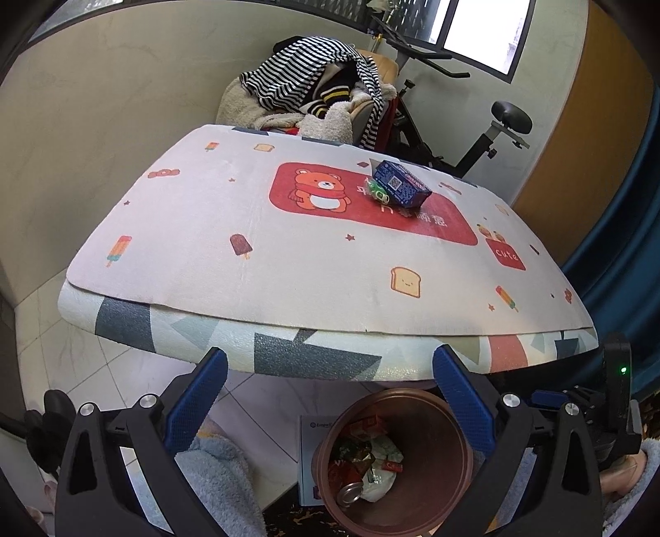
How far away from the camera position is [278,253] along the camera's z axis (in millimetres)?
286

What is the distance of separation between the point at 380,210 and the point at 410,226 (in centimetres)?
5.5

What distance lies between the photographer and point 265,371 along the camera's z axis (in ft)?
0.68

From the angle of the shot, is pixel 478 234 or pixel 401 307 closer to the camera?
pixel 401 307

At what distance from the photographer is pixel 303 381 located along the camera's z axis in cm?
66.9

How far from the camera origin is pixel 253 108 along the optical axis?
75.9 cm

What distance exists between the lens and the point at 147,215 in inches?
11.00

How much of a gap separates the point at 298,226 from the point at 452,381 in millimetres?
275

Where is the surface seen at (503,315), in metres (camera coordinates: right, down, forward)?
(0.249, 0.058, 0.296)

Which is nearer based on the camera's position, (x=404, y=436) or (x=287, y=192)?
(x=287, y=192)

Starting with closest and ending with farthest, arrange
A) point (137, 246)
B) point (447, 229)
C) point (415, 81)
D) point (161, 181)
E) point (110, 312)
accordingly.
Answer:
point (110, 312)
point (137, 246)
point (161, 181)
point (447, 229)
point (415, 81)

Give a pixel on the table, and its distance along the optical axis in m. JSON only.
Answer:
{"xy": [288, 355], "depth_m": 0.214}

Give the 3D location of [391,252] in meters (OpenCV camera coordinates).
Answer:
(0.085, -0.030, 0.332)

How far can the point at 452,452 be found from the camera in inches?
12.79

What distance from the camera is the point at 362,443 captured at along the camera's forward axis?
1.449ft

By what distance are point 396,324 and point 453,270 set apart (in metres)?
0.15

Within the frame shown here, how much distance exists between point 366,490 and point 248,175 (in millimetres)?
630

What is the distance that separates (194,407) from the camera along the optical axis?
0.07 metres
